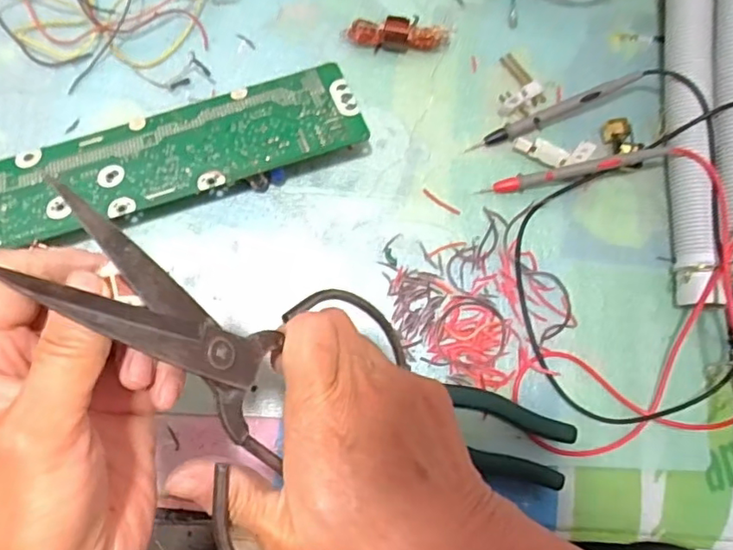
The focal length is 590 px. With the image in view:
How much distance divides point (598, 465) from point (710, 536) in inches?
3.62

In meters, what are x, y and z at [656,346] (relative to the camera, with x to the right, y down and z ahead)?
(0.215, 0.053, 0.456)

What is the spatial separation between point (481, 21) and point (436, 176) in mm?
140

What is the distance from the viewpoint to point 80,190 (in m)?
0.419

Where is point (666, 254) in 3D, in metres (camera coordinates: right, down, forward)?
(0.227, -0.015, 0.466)

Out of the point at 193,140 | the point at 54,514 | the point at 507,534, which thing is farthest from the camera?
the point at 193,140

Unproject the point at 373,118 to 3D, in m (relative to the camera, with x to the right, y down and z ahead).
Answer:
(0.005, -0.124, 0.471)

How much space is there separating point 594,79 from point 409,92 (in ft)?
0.490

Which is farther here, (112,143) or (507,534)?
(112,143)

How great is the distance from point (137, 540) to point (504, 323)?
1.014ft

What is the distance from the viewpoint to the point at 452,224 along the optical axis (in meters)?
0.459

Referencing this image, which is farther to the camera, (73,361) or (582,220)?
(582,220)

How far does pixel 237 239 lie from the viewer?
0.444 m

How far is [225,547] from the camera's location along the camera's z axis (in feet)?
0.710

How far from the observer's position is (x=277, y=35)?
476 millimetres

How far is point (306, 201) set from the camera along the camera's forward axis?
456 mm

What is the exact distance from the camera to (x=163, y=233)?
1.426 ft

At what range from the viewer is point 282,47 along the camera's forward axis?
474 millimetres

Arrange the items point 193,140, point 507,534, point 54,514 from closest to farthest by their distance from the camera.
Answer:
1. point 54,514
2. point 507,534
3. point 193,140

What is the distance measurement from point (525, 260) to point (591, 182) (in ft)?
0.275

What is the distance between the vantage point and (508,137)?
0.471 meters

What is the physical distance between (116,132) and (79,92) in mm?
50

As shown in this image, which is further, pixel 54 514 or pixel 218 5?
pixel 218 5
